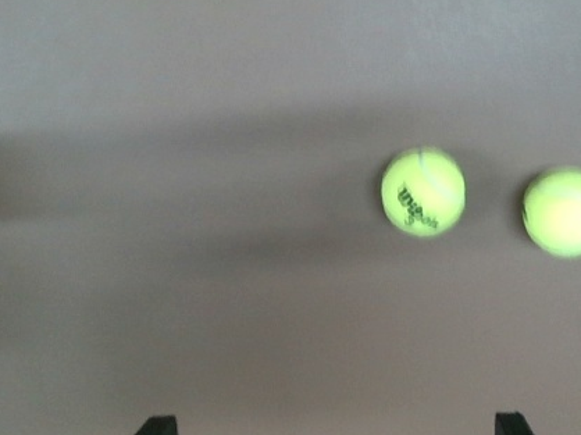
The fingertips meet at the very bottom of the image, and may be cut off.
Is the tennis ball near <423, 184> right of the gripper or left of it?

Relative to my fingers, the tennis ball near <423, 184> is on my right.

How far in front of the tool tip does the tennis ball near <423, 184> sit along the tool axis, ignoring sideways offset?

Counting only the direction the gripper points, the tennis ball near <423, 184> is ahead of the jaw tips by 25.2 cm.

